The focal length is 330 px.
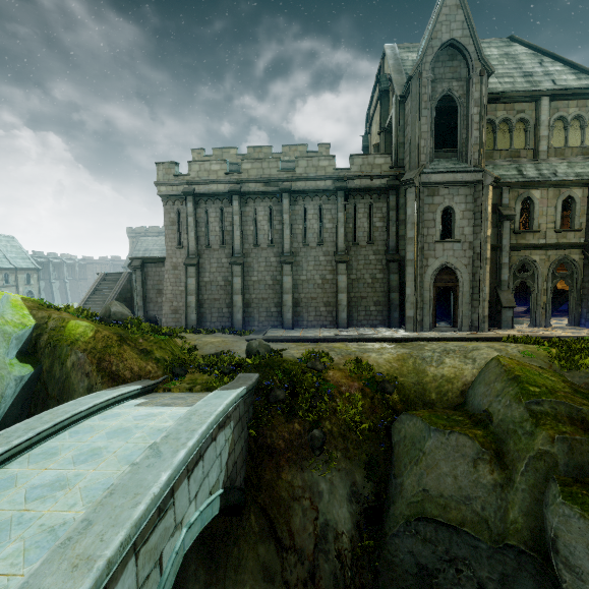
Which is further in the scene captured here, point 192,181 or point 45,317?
point 192,181

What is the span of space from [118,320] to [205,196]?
36.9 ft

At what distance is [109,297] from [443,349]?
3048cm

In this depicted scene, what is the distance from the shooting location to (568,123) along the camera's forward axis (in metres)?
19.4

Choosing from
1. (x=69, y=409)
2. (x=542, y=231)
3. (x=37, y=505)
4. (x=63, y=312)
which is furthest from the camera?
(x=542, y=231)

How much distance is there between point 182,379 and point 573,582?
10934 mm

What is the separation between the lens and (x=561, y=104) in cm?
1944

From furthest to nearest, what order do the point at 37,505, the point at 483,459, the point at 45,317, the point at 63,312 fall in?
1. the point at 63,312
2. the point at 45,317
3. the point at 483,459
4. the point at 37,505

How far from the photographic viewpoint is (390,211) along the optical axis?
20.3m

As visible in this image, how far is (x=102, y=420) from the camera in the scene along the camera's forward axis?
753cm

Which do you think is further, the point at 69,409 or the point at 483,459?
the point at 483,459

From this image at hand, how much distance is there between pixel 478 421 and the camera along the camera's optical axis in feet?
31.9

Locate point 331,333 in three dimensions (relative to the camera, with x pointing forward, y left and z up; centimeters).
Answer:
(1875, -214, -226)

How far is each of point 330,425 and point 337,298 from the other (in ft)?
34.1

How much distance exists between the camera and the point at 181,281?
2188cm

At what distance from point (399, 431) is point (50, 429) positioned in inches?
381

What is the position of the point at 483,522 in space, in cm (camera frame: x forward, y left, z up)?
(787, -477, -575)

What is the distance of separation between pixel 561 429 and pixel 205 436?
331 inches

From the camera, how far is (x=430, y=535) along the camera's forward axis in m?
8.75

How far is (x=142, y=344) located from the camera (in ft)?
40.0

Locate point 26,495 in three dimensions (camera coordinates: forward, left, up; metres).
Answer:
(4.87, 3.96, -2.99)

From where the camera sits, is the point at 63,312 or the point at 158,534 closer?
the point at 158,534

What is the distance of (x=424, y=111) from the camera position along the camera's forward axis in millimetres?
17898
